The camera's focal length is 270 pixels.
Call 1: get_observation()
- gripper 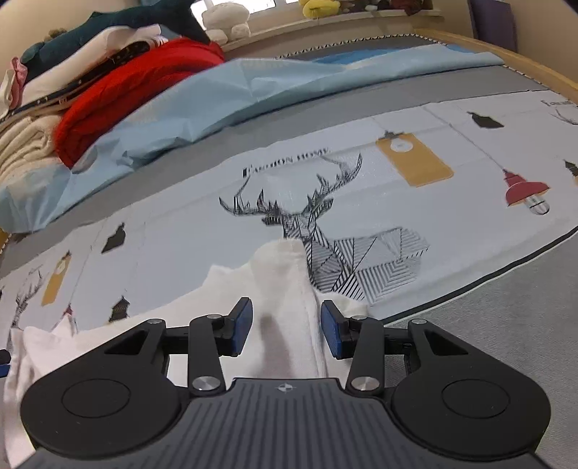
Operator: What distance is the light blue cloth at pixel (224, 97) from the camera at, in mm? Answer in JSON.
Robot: {"result_mm": 508}
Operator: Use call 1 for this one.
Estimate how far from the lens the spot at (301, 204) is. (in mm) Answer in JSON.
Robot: {"result_mm": 288}
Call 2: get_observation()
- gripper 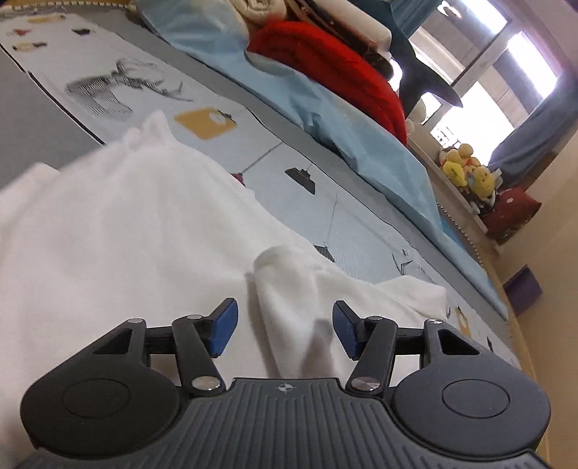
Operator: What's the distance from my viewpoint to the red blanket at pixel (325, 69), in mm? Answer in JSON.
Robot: {"result_mm": 620}
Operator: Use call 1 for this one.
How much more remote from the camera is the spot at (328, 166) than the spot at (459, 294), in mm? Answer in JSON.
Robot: {"result_mm": 155}
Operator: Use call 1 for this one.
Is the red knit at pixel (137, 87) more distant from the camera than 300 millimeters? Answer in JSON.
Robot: {"result": true}
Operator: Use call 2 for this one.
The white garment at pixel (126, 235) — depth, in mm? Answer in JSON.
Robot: {"result_mm": 145}
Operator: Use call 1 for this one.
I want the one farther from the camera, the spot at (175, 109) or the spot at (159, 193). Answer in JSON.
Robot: {"result": "spot at (175, 109)"}
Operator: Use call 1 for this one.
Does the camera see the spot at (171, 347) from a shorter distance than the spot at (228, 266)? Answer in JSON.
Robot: {"result": true}
